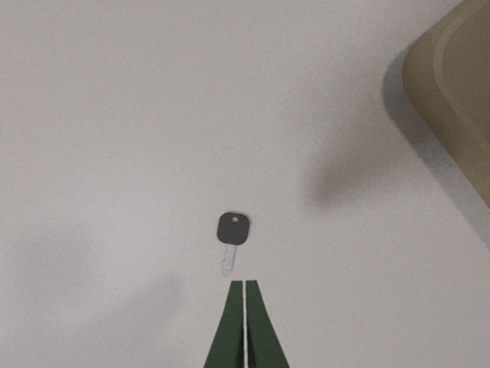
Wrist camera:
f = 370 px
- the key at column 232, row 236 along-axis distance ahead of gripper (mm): 97
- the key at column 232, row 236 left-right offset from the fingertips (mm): left: 7
